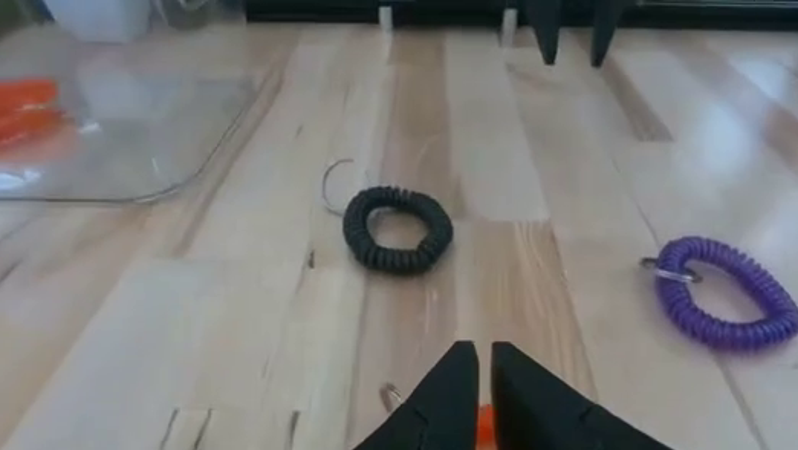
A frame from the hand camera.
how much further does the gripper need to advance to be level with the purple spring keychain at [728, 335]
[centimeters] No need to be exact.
Roughly 5 centimeters ahead of the tips.

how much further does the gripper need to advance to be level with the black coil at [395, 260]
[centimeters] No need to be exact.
Roughly 9 centimeters ahead of the tips.

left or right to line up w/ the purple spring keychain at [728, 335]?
Right, I think.

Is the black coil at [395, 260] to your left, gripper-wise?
yes

